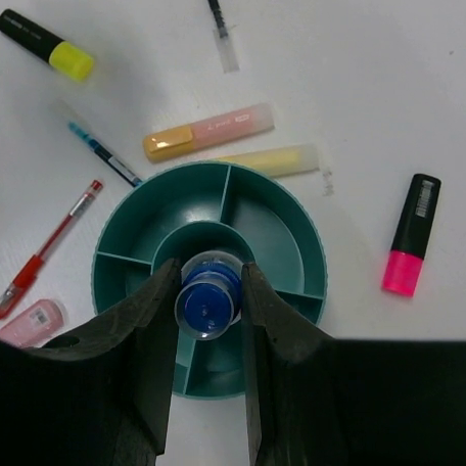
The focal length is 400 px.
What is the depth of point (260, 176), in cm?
26.8
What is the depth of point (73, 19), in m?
0.39
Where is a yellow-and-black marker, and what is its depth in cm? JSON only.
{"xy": [66, 57], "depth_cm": 36.8}
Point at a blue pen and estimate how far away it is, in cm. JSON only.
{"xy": [78, 126], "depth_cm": 36.7}
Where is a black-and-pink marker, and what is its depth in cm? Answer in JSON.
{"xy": [403, 269], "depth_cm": 32.7}
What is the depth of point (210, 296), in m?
0.13
